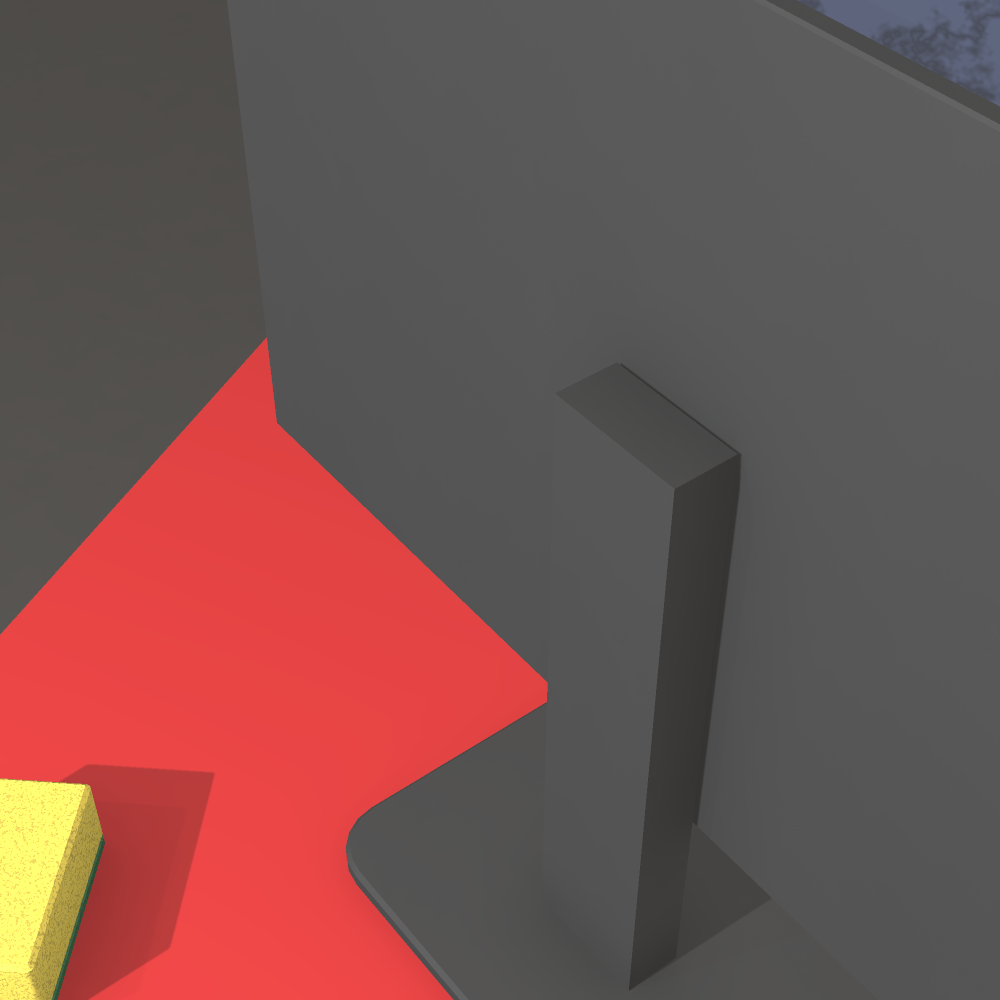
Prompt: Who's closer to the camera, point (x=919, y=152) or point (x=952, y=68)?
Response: point (x=919, y=152)

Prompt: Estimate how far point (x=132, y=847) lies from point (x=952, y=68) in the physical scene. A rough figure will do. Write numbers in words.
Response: fifty centimetres

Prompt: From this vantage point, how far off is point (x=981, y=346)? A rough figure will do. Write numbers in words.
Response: forty-one centimetres

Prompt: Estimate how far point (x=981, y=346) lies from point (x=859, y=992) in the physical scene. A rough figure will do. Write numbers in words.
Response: thirty-six centimetres

